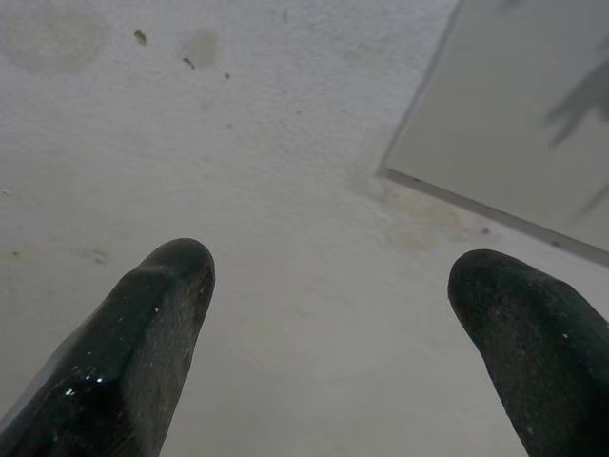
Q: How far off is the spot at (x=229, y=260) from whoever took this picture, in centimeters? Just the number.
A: 32.7
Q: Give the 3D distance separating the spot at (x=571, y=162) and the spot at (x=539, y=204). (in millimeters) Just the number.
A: 34
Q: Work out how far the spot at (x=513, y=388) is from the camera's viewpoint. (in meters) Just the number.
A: 0.077
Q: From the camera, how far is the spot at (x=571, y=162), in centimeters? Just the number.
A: 25.7
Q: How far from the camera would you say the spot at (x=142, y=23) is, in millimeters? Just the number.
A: 249
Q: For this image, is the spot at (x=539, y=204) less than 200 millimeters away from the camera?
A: Nope
